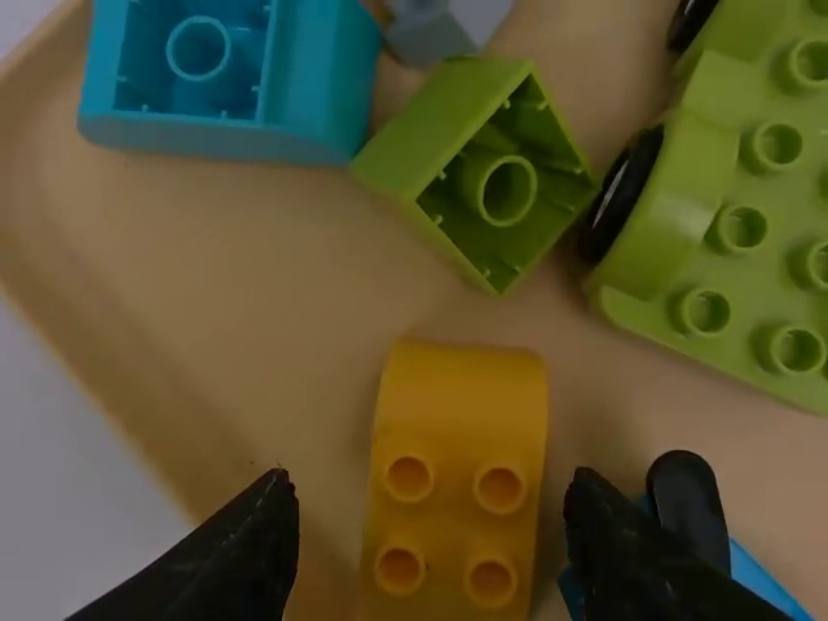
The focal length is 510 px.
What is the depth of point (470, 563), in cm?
8.9
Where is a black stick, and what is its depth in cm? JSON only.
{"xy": [688, 506], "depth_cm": 8.5}
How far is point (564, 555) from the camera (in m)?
0.109
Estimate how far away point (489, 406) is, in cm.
9.3
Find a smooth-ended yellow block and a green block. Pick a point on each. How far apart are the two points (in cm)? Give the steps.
Smooth-ended yellow block: pixel (459, 419), depth ≈ 9.3 cm
Green block: pixel (485, 175), depth ≈ 9.1 cm
Difference across the image ≈ 4.5 cm
Depth difference = 9.3 − 9.1 = 0.2 cm
Total distance = √(difference across the image² + depth difference²) = √(4.5² + 0.2²) = 4.5 cm
